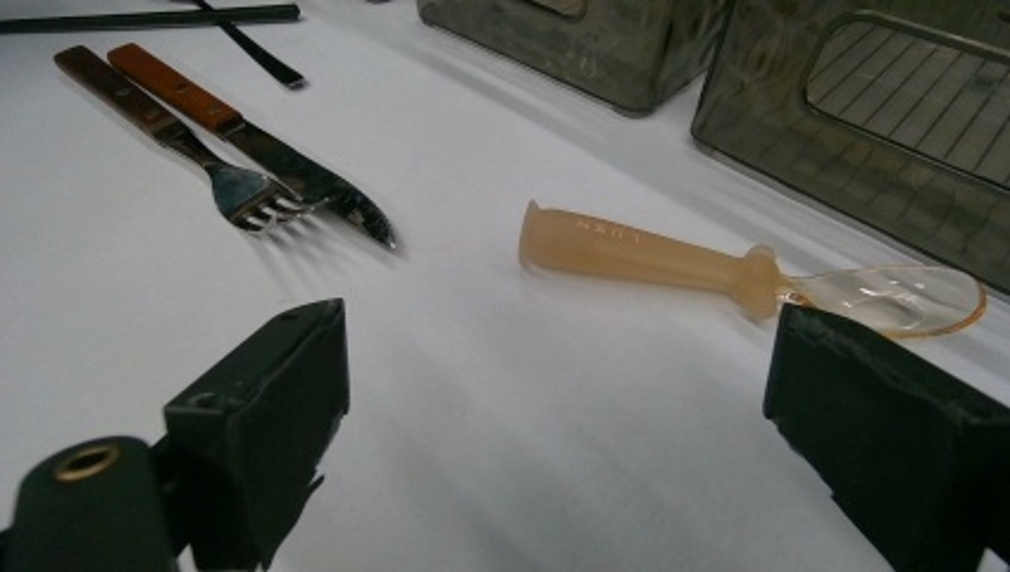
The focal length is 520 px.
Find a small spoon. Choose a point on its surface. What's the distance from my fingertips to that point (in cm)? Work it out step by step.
Where the fingertips would meet: pixel (545, 316), depth ≈ 11.2 cm
Small spoon: pixel (913, 301), depth ≈ 15.7 cm
Forward = object depth − fingertip depth = 15.7 − 11.2 = 4.5 cm
Right of the fingertips ≈ 11.6 cm
Down from the fingertips ≈ -0.2 cm
Distance = √(forward² + right² + down²) = √(4.5² + 11.6² + (-0.2)²) = 12.4 cm
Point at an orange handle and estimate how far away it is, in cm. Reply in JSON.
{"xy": [132, 60], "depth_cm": 24.5}
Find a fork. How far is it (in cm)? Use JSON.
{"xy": [258, 203], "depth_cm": 18.8}
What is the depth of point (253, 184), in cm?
19.4
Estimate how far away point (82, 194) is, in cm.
19.9
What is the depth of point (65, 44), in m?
0.278
